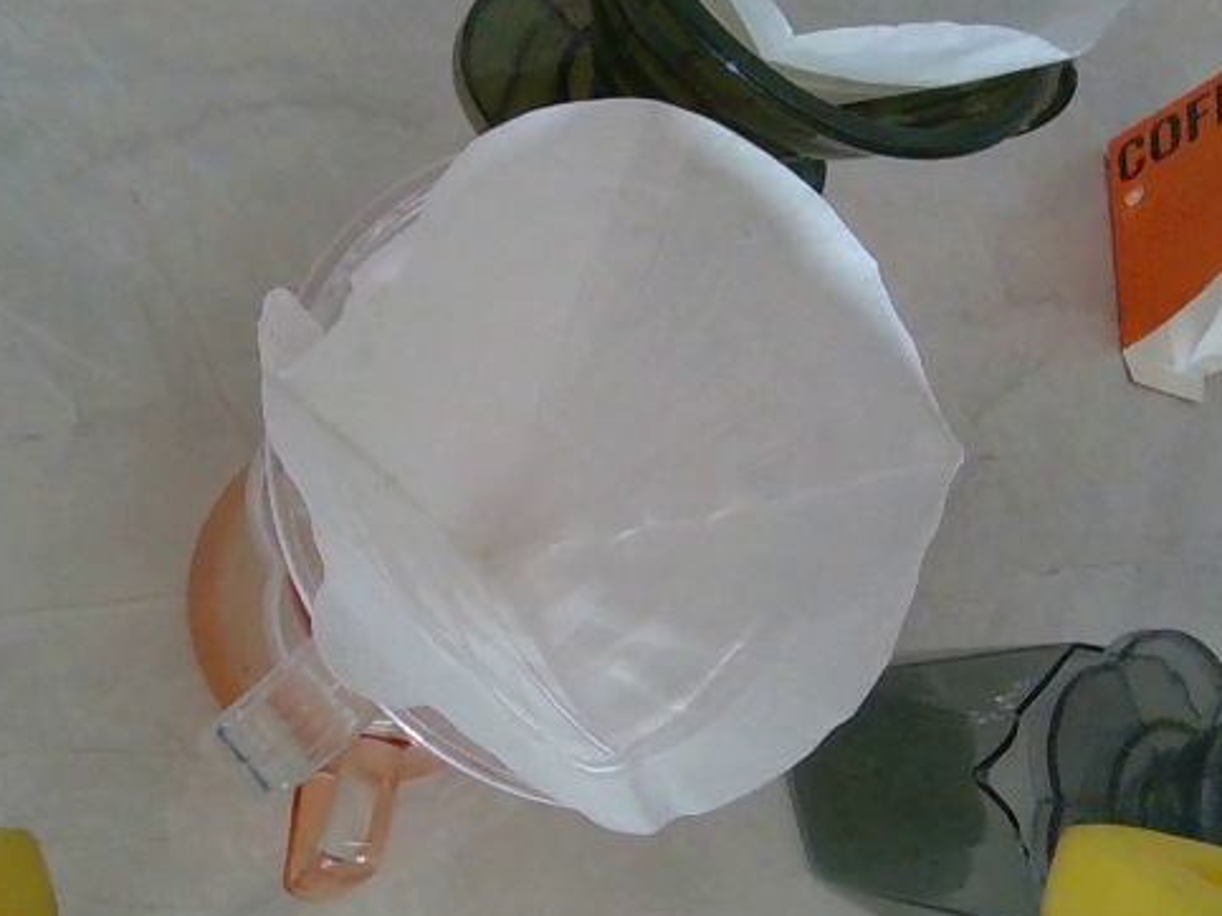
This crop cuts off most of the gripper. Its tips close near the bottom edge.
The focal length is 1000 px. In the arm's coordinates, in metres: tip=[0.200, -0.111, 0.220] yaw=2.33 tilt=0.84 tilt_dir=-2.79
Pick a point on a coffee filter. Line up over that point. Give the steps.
Coffee filter: pixel (605, 441)
Spot straight below the gripper: (243, 833)
Gap right in the picture ≈ 0.039 m
Gap up in the picture ≈ 0.070 m
Picture right, in the arm's axes = (cos(yaw), sin(yaw)) = (cos(2.33), sin(2.33)) = (-0.688, 0.725)
Picture up, in the arm's axes = (-sin(yaw), cos(yaw)) = (-0.725, -0.688)
Move = gap right × picture right + gap up × picture up = 0.039 × (-0.688, 0.725) + 0.070 × (-0.725, -0.688) = (-0.078, -0.020) m
Target = tip + move = (0.200, -0.111) + (-0.078, -0.020) = (0.122, -0.131) m
Distance to move = √((-0.078)² + (-0.020)²) = 0.081 m
Already lined up (within 0.02 m)? 0.081 ≥ 0.02, so no
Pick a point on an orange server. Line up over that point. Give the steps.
Orange server: pixel (228, 618)
Spot straight below the gripper: (243, 833)
Gap right in the picture ≈ -0.009 m
Gap up in the picture ≈ 0.057 m
Picture right, in the arm's axes = (cos(yaw), sin(yaw)) = (cos(2.33), sin(2.33)) = (-0.688, 0.725)
Picture up, in the arm's axes = (-sin(yaw), cos(yaw)) = (-0.725, -0.688)
Move = gap right × picture right + gap up × picture up = -0.009 × (-0.688, 0.725) + 0.057 × (-0.725, -0.688) = (-0.035, -0.046) m
Target = tip + move = (0.200, -0.111) + (-0.035, -0.046) = (0.165, -0.157) m
Distance to move = √((-0.035)² + (-0.046)²) = 0.058 m
Already lined up (within 0.02 m)? 0.058 ≥ 0.02, so no
